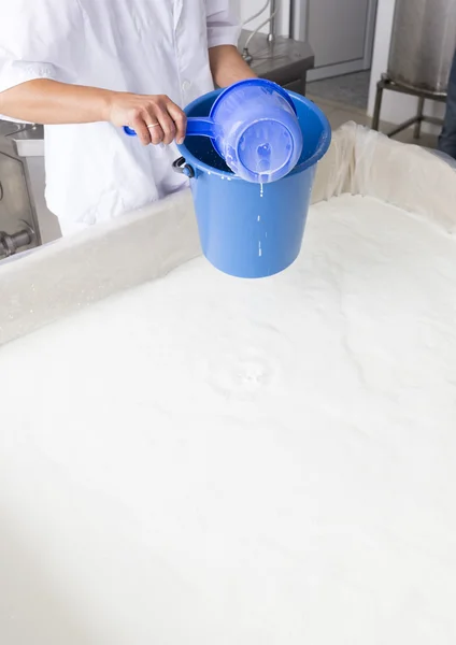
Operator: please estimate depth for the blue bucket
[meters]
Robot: 1.63m
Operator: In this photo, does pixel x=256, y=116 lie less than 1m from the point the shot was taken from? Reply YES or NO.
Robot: NO
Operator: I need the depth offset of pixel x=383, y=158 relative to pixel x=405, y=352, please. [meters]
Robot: 0.38m
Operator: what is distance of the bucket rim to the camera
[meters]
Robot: 1.58m
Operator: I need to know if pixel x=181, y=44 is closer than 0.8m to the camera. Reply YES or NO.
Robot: NO
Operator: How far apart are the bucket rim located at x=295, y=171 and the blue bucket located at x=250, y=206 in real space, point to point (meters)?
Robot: 0.10m
